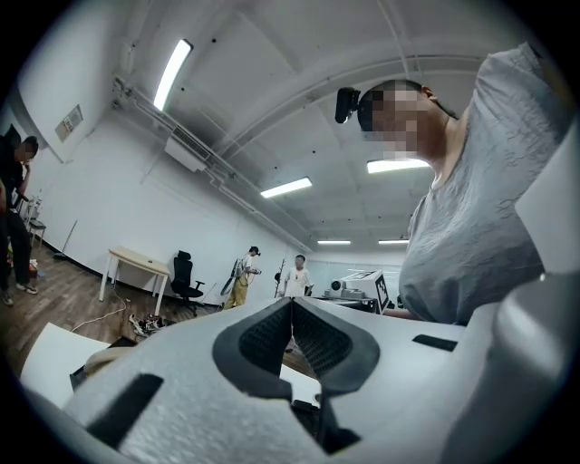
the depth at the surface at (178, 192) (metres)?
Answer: ~2.556 m.
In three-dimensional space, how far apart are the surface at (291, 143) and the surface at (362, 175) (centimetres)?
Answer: ~169.7 cm.
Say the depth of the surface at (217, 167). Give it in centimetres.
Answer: ~275.1 cm.
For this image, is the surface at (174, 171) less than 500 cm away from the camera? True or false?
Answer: True.
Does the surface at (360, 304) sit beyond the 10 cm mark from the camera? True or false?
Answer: True.
